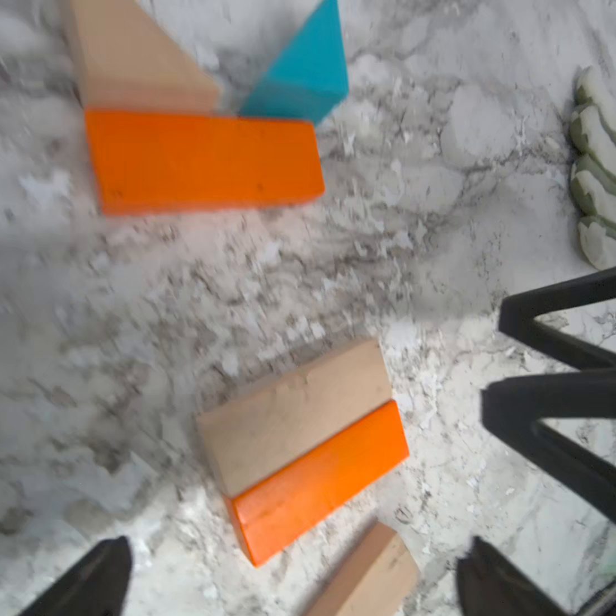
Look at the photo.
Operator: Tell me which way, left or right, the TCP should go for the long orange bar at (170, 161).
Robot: Hmm, left.
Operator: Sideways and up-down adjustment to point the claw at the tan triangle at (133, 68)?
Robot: Move 4.9 centimeters left and 10.7 centimeters up.
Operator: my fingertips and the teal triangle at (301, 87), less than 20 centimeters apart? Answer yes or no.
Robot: yes
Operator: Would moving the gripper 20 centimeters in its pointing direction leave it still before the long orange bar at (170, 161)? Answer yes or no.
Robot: no
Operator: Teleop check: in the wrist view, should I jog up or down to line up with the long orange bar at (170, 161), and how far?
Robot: Should be 8.1 centimeters up.
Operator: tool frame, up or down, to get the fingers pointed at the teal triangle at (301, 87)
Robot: Go up.
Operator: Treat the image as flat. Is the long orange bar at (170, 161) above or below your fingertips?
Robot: In the image, the long orange bar at (170, 161) is above the fingertips.
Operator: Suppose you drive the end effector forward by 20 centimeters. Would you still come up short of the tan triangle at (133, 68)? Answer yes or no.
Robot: no
